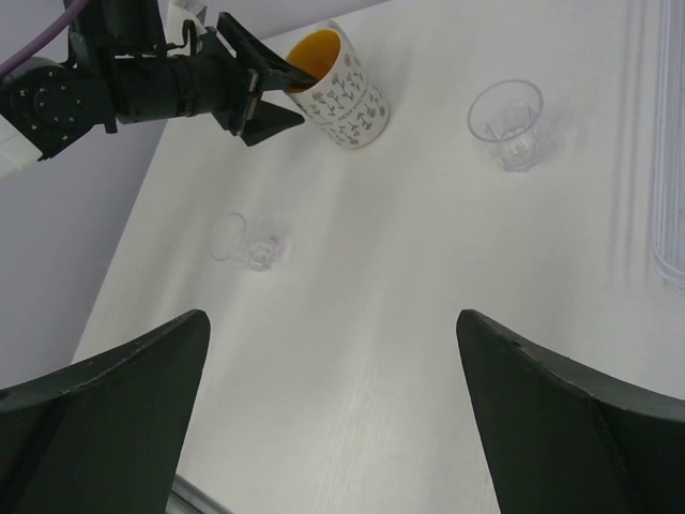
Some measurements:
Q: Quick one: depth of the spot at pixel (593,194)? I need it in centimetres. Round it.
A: It's roughly 37 centimetres from the lens.
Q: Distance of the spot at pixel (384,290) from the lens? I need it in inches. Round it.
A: That's 18 inches.
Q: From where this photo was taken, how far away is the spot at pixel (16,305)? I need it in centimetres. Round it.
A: Looks like 73 centimetres.
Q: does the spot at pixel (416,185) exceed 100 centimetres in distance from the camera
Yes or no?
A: no
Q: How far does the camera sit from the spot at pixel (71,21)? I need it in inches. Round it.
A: It's about 13 inches away.
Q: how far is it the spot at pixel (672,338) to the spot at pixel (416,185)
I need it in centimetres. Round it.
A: It comes to 27 centimetres.
